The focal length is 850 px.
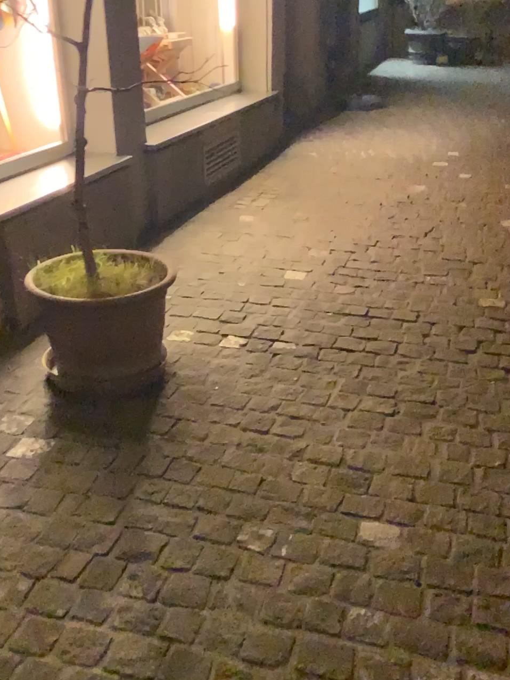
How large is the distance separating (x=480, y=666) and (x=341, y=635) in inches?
11.1

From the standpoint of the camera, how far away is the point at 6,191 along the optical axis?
3.23 metres

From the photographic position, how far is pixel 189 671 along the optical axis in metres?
1.67

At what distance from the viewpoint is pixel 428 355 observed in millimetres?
3023

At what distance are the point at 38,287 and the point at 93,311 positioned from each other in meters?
0.21

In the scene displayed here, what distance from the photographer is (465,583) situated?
193 cm

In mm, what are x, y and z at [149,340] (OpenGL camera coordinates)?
(-342, 1, -2733)

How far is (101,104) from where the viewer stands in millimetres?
3902

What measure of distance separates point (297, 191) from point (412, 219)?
78 centimetres

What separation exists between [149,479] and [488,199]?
319 cm

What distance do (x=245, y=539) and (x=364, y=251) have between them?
2250 mm

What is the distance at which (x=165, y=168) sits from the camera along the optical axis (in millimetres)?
4429

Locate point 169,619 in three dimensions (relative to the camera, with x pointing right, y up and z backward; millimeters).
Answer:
(-185, -606, -1807)

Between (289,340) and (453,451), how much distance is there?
2.89ft

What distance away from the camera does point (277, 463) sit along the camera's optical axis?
237 centimetres

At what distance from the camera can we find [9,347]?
3020 millimetres

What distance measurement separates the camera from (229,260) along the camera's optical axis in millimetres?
3966

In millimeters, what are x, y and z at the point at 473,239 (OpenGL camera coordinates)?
(1062, 487, -4217)
